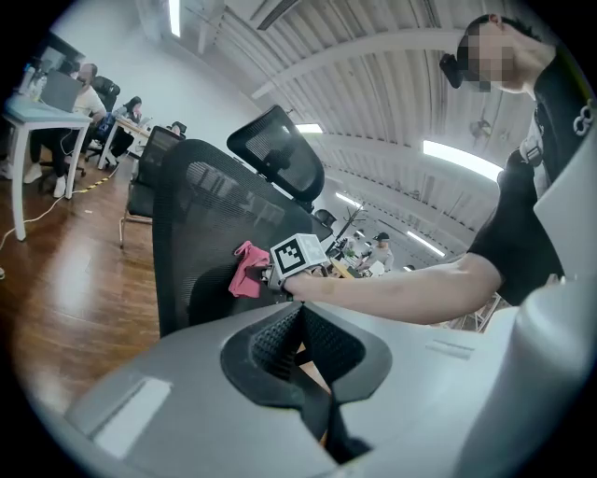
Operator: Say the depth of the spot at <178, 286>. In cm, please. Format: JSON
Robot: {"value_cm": 23.0}
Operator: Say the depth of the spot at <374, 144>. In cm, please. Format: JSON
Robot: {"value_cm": 217.2}
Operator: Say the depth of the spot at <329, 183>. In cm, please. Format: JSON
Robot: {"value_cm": 492.9}
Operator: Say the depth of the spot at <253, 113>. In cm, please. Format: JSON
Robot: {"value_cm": 275.0}
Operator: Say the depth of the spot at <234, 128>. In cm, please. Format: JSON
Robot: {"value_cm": 271.9}
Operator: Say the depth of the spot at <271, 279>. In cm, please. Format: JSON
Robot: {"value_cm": 26.1}
